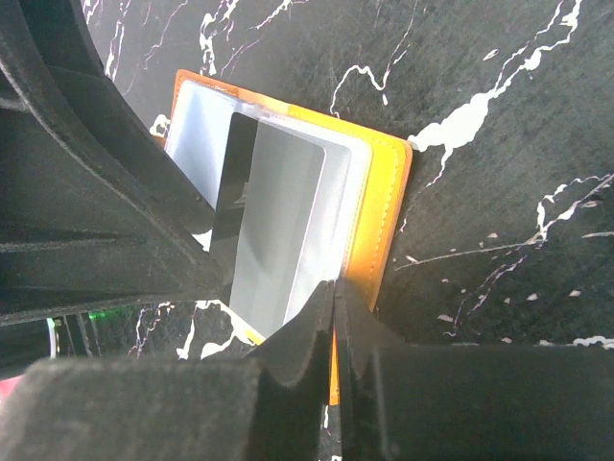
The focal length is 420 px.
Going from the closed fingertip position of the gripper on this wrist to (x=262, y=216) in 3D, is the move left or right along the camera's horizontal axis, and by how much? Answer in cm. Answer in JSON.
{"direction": "left", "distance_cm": 2.8}

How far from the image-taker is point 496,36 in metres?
0.110

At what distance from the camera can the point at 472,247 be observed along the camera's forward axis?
0.119 metres

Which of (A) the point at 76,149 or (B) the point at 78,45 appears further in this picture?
(B) the point at 78,45

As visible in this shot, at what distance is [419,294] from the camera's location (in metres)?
0.133

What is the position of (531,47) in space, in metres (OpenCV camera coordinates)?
(0.059, -0.048, 0.104)

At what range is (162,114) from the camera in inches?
9.95

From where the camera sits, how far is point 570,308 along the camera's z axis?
10.0 cm

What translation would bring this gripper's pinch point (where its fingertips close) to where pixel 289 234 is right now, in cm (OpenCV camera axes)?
(-1.7, -1.9, 1.2)

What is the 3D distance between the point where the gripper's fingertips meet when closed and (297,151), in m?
0.051

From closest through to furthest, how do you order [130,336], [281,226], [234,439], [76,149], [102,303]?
1. [234,439]
2. [76,149]
3. [102,303]
4. [281,226]
5. [130,336]

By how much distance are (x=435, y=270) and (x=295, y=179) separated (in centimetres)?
6.1

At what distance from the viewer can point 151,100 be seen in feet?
0.863

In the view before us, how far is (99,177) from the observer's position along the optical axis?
0.400 feet

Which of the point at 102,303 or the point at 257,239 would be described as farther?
the point at 257,239

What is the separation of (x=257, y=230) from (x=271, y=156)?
0.031 metres

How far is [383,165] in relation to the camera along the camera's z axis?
132 mm

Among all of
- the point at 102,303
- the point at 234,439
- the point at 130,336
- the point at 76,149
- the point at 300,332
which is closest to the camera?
the point at 234,439

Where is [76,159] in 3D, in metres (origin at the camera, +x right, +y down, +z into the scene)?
(-0.065, -0.020, 0.123)

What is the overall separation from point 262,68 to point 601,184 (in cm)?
14.0

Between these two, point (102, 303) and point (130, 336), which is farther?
point (130, 336)

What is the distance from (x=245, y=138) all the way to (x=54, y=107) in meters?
0.076

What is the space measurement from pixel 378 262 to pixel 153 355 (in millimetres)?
206

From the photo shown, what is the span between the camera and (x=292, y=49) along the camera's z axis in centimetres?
16.9

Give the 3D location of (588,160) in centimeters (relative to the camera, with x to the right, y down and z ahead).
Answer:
(6.9, -1.7, 9.6)

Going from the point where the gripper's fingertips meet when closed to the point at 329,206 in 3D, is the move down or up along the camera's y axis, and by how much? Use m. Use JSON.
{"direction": "up", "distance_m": 0.029}

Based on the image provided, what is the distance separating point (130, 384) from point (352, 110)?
0.430 feet
